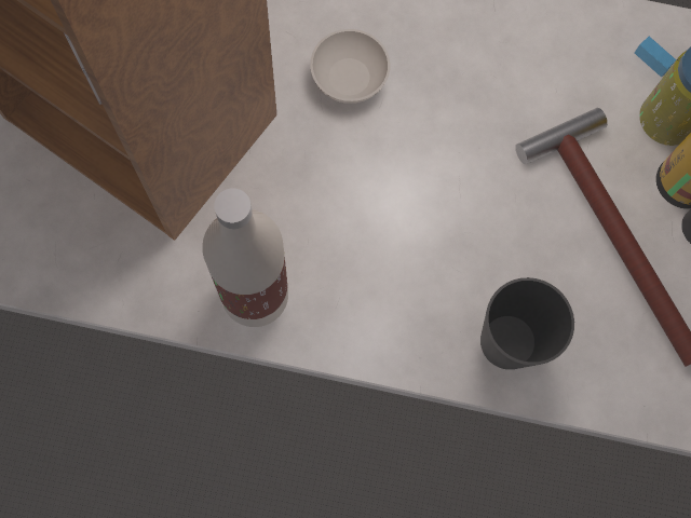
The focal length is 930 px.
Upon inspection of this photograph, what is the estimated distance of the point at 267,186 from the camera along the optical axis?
3.568ft

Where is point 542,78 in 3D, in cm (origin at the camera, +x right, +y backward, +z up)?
(24.2, -113.9, 22.2)

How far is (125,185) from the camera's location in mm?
1072

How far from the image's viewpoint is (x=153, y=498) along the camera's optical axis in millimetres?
1878

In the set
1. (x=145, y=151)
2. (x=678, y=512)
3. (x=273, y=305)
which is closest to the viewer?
(x=145, y=151)

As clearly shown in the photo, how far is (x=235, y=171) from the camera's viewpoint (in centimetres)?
109.1

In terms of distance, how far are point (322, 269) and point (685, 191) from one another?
42.3 cm

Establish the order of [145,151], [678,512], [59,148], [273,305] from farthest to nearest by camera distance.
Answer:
[678,512], [59,148], [273,305], [145,151]

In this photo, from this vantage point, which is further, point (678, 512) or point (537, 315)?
point (678, 512)

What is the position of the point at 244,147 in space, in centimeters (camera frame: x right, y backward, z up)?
(-11.8, -108.0, 13.0)

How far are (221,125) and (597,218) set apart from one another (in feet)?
1.47

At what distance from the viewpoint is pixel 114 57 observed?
2.254ft

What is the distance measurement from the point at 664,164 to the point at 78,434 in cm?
132.5

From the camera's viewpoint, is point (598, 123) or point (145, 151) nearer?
point (145, 151)

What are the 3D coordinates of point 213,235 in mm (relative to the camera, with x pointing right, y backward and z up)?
(-120, -841, 21)

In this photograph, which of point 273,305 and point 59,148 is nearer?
point 273,305

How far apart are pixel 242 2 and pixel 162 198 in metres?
0.23

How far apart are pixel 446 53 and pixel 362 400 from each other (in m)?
0.98

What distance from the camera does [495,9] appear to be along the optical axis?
45.80 inches

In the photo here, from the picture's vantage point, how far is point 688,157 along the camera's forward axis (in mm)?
1012

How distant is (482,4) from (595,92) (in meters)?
0.18

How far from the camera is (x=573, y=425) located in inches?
40.18

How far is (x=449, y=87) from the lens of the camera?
44.52 inches
